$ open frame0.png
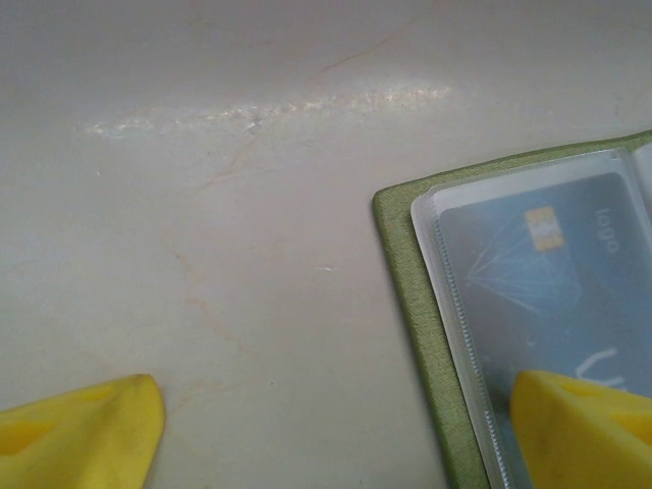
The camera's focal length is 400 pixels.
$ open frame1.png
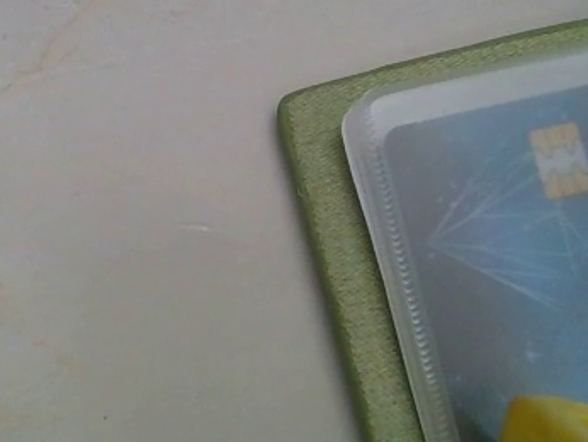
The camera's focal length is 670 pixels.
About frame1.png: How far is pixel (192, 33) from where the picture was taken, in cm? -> 10.8 centimetres.
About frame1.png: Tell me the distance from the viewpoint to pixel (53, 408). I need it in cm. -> Approximately 9.8 centimetres.
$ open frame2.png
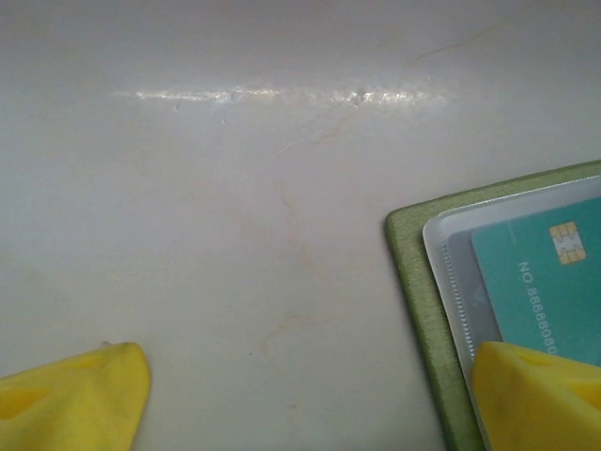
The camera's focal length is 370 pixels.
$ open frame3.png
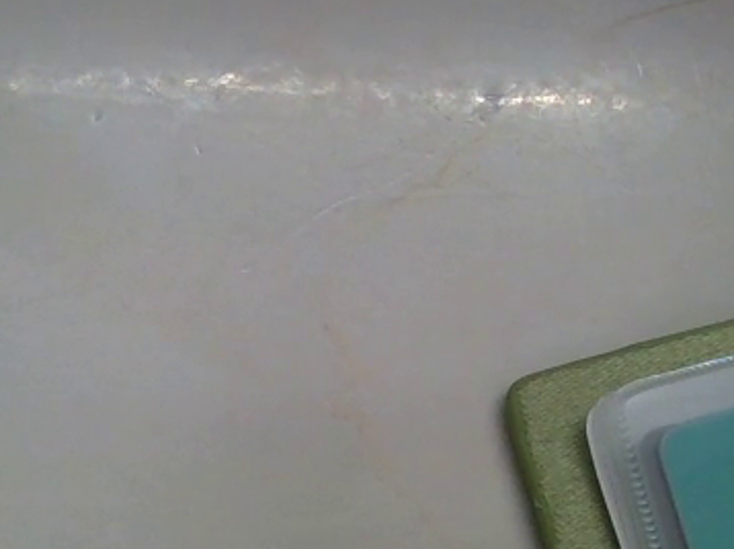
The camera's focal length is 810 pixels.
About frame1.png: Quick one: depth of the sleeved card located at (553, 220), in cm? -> It's roughly 10.8 centimetres from the lens.
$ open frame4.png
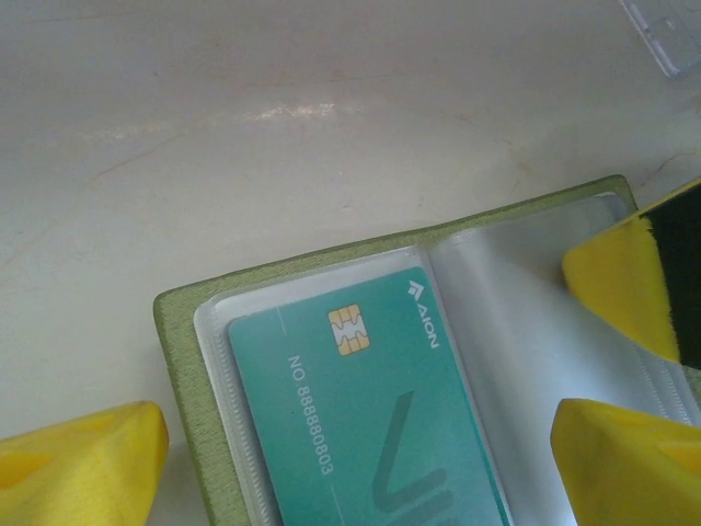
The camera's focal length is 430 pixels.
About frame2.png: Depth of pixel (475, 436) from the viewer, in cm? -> It's about 9.8 centimetres away.
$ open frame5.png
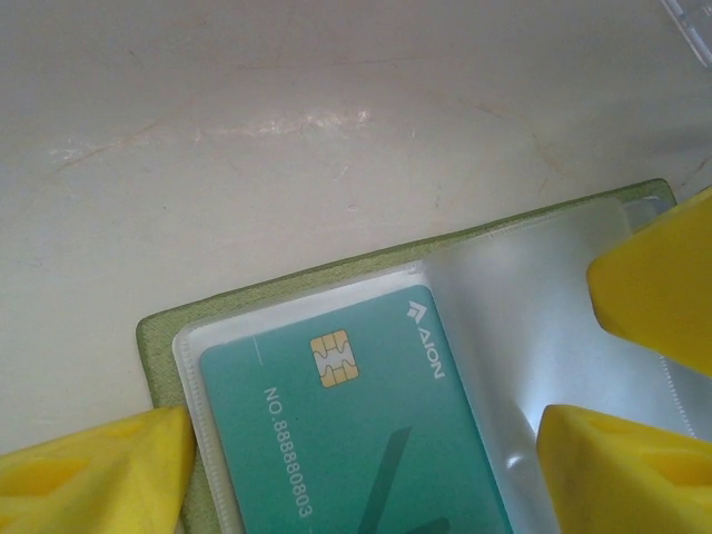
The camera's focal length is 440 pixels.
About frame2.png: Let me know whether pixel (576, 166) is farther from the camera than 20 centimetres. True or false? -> False
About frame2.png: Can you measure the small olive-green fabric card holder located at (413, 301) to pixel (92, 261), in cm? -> About 8.7 centimetres.
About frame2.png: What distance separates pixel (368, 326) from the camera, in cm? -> 10.2 centimetres from the camera.
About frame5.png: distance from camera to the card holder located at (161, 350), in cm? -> Maybe 9.8 centimetres.
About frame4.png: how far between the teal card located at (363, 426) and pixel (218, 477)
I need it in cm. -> I'd say 3.5 centimetres.
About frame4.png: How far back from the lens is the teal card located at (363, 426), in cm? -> 10.4 centimetres.
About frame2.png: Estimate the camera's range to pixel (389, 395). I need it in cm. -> 10.0 centimetres from the camera.
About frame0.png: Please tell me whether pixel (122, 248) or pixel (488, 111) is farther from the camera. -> Pixel (488, 111) sits farther back.
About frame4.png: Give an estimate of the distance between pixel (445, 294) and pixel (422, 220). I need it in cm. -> I get 2.6 centimetres.
